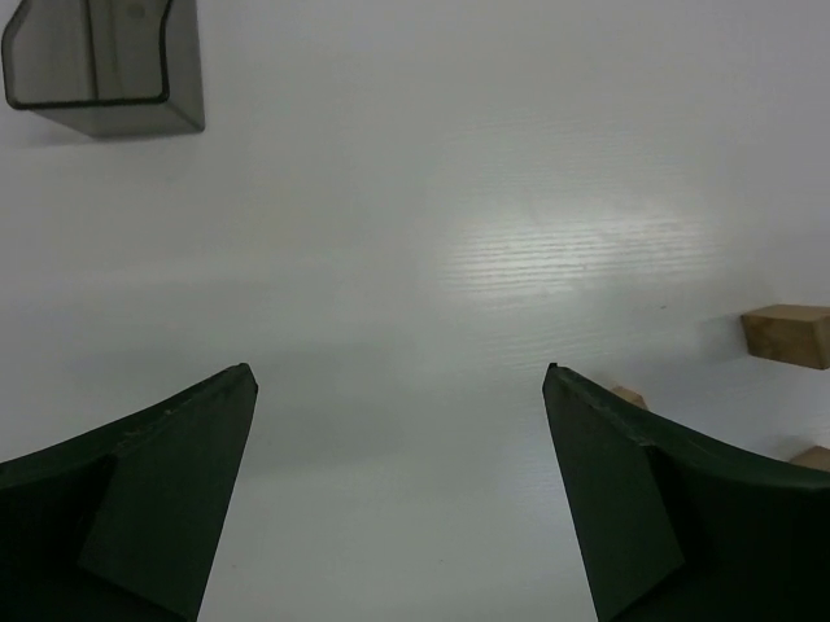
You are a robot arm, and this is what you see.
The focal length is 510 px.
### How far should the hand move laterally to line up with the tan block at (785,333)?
Measured left/right from the fingertips, the tan block at (785,333) sits 233 mm right.

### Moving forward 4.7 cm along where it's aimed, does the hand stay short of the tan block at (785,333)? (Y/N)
Y.

